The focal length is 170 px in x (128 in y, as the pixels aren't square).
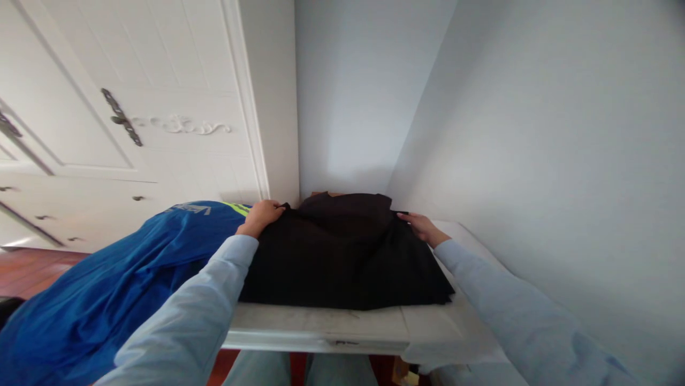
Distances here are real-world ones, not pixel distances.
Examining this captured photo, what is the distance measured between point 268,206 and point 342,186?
103.3cm

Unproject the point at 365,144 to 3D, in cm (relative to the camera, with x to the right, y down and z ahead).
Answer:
(18.9, -48.4, 123.6)

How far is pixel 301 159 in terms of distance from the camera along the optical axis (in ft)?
4.245

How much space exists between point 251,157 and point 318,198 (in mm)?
423

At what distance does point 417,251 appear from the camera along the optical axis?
15.63 inches

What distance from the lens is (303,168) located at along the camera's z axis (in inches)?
52.35

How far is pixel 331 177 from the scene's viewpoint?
4.484ft

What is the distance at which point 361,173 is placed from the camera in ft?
4.456

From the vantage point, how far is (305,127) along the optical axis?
1.171m

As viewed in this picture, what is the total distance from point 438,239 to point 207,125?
85.3 centimetres

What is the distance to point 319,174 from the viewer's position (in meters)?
1.353

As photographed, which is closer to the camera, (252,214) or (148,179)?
(252,214)

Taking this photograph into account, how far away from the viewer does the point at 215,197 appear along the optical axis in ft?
2.543

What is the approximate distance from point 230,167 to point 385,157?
1048mm

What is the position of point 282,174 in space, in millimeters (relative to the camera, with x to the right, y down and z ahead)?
(-426, -186, 1240)

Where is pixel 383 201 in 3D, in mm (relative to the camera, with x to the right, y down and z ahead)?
(121, 29, 454)

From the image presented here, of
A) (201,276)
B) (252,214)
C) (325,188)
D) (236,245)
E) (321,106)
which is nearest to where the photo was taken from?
(201,276)

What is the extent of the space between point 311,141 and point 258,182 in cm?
68.7

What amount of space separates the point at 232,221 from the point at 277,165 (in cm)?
82.2

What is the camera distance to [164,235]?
0.376 meters

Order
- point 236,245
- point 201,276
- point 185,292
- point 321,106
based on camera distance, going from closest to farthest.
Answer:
point 185,292 < point 201,276 < point 236,245 < point 321,106

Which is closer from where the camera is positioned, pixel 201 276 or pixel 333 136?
pixel 201 276

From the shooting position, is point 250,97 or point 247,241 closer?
point 247,241
